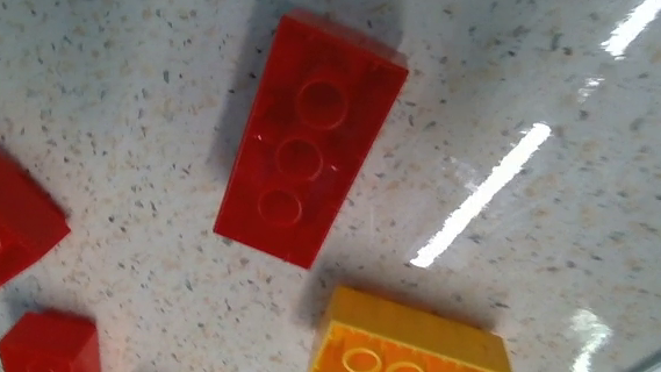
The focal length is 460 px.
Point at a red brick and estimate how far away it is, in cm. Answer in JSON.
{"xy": [309, 138], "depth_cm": 11.7}
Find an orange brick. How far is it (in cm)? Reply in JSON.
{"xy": [410, 356], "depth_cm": 15.6}
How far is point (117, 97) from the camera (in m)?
0.14
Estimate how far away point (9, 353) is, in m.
0.18
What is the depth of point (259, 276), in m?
0.17
